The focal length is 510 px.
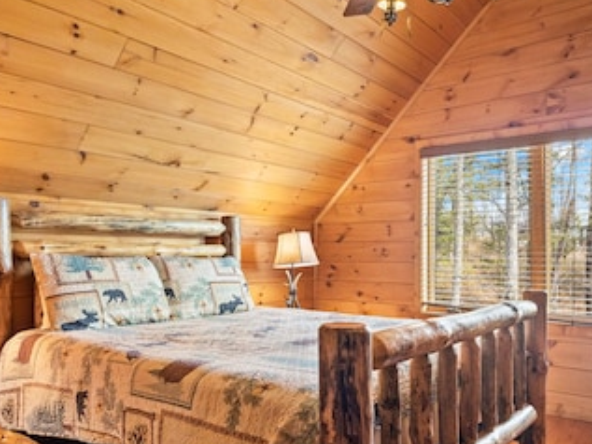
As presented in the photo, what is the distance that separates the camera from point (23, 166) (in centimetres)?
279

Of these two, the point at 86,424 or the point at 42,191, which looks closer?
the point at 86,424

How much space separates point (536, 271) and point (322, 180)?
5.92 ft

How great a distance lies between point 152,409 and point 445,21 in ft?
9.78

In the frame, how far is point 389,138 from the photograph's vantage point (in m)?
4.05

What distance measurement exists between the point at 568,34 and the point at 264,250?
2.72 m

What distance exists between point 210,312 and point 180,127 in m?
1.10

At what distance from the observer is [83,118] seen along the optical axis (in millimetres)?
2722

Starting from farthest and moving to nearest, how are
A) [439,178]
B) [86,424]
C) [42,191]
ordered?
1. [439,178]
2. [42,191]
3. [86,424]

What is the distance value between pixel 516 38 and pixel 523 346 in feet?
7.24

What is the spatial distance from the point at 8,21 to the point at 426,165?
2.72m

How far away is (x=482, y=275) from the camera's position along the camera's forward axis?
351 centimetres

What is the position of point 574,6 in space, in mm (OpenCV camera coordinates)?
(1788, -1374, 3117)

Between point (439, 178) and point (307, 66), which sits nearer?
point (307, 66)

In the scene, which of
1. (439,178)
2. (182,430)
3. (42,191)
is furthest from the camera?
(439,178)

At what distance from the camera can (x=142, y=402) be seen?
5.84 ft

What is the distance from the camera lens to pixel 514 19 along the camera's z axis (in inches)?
133

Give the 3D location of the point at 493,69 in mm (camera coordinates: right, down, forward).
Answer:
(1405, -1063, 3473)

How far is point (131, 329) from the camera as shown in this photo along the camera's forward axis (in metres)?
2.58

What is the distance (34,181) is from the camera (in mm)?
2899

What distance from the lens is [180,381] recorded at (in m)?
1.70

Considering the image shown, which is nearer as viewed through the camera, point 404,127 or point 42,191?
point 42,191

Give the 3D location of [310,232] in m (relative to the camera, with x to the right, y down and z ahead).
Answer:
(0.16, 0.10, 4.52)
